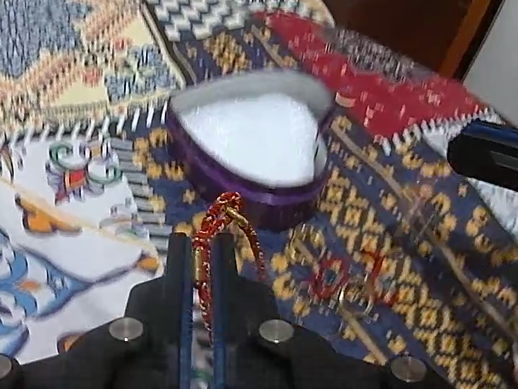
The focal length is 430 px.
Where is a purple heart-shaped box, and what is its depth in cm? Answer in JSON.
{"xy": [273, 207], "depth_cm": 20.5}
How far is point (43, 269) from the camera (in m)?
0.184
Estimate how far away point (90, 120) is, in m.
0.271
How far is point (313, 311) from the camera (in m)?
0.183
